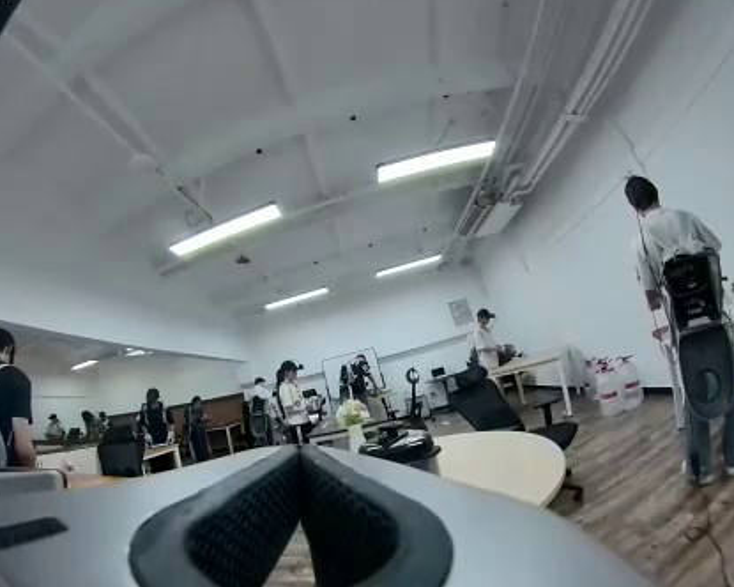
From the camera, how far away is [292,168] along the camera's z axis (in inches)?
119.43

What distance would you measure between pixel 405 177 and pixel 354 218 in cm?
104.9

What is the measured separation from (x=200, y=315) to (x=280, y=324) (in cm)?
202.0

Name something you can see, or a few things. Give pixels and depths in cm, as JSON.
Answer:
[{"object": "table", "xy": [501, 464], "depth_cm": 89.0}, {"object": "cooker", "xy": [400, 446], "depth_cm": 74.2}]

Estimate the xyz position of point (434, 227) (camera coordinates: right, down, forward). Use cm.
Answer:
(130.4, -126.7, 518.3)

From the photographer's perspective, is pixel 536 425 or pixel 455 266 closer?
pixel 536 425

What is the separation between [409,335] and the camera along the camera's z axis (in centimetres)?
600.8

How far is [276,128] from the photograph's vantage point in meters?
2.401

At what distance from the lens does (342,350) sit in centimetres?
588.5

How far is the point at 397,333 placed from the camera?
19.725 feet

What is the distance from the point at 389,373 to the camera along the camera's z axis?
18.990 feet

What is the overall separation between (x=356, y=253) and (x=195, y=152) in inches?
135.99

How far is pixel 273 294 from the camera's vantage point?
18.163ft

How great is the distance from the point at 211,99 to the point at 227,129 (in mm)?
368

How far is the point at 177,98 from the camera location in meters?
1.772

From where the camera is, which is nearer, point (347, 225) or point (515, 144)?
point (515, 144)

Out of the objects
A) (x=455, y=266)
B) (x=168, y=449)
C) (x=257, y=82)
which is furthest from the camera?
(x=455, y=266)

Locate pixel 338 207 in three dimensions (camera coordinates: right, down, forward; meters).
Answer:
(-0.371, -1.220, 3.714)
